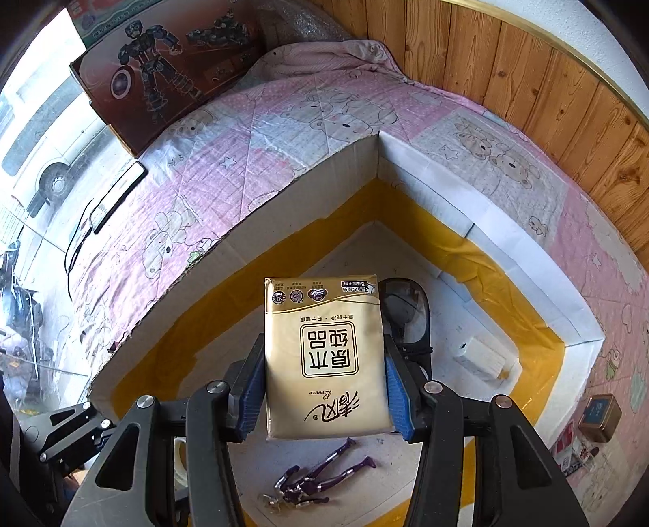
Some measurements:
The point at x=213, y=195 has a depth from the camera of 316 mm.
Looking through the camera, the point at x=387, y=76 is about 396 mm away.
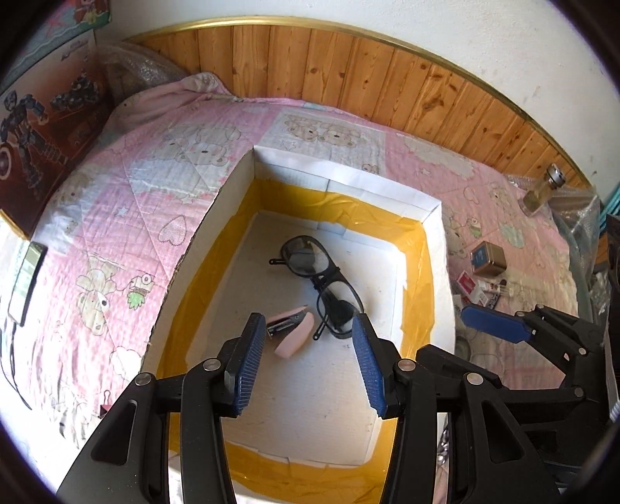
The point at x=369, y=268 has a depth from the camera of 323 mm.
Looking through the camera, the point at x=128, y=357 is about 221 mm away.
